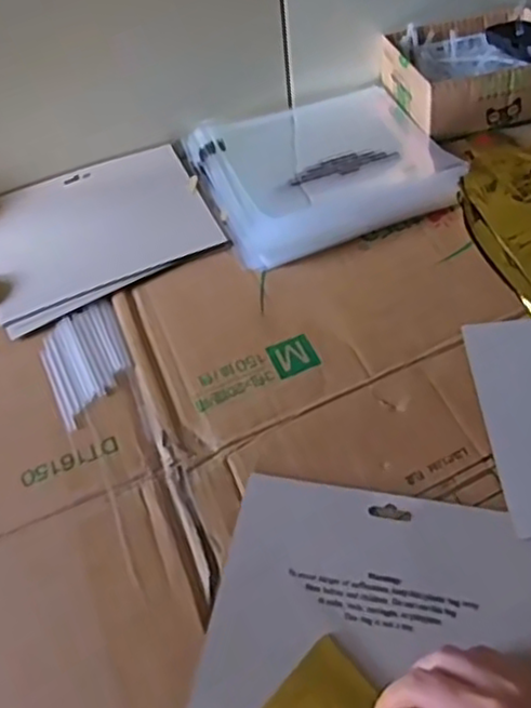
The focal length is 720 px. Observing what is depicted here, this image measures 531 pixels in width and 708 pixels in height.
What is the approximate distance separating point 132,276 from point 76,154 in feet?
0.591

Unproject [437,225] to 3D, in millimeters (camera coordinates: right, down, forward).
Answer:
(158, -119, 644)

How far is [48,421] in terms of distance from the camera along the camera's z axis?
22.20 inches

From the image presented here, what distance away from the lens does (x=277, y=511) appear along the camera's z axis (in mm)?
506

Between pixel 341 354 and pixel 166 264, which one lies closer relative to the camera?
pixel 341 354

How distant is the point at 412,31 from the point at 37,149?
1.368 feet

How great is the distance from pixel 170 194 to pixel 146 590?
0.365 m

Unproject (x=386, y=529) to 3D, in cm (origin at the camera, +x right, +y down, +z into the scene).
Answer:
(8.0, 10.9, 49.4)

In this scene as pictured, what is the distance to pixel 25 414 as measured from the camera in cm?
56.9

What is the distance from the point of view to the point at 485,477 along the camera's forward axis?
1.667 ft

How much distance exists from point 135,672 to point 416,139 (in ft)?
1.757

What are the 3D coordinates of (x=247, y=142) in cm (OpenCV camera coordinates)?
(-2.0, -22.2, 73.1)

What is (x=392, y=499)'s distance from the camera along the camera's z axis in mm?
504

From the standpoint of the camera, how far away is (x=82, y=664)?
0.467 meters

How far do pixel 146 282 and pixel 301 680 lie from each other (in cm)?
33.5

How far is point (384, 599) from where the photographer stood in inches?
18.59

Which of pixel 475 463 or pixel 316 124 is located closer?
pixel 475 463

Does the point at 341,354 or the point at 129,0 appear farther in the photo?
the point at 129,0

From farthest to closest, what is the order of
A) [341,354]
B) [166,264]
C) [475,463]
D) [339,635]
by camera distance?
[166,264] > [341,354] > [475,463] > [339,635]

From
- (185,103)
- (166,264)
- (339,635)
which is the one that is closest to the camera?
(339,635)

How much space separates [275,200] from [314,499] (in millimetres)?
287

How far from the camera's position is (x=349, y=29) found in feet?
2.748

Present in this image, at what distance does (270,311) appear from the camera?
608mm
